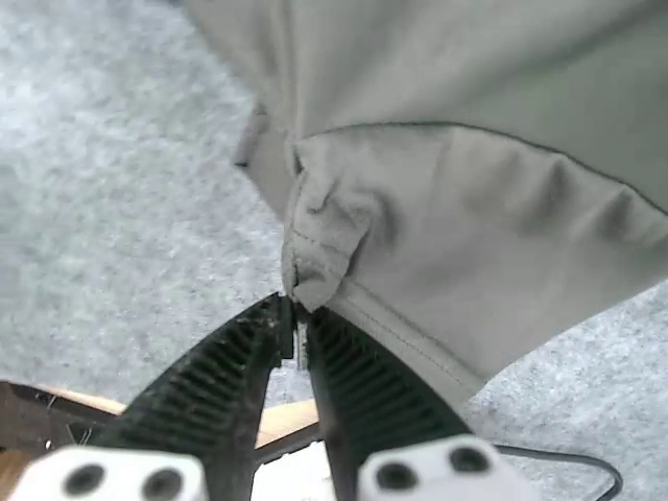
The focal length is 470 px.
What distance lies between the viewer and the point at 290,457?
0.218m

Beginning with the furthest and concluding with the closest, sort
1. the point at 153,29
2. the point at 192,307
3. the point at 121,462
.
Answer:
the point at 192,307, the point at 153,29, the point at 121,462

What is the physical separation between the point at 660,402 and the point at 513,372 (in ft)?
0.219

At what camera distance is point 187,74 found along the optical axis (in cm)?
13.9

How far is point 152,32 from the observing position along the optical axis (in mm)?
133

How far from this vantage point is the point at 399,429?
0.285 ft

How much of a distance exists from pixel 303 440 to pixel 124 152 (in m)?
0.143

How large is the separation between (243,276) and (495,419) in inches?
4.93

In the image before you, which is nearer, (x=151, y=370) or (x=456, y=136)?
(x=456, y=136)

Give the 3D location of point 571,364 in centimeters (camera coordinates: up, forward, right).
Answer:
(-4.8, 18.9, 9.7)

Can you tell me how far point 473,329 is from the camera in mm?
171

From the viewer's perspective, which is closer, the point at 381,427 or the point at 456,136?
the point at 381,427

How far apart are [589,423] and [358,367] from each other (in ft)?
0.505

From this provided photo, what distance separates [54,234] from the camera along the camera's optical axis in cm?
16.4

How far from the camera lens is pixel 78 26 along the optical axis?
133 mm

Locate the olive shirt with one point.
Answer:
(471, 209)

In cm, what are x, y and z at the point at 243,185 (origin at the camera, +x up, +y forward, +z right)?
(1.9, 15.5, -2.7)

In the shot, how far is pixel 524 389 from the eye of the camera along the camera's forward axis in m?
0.196
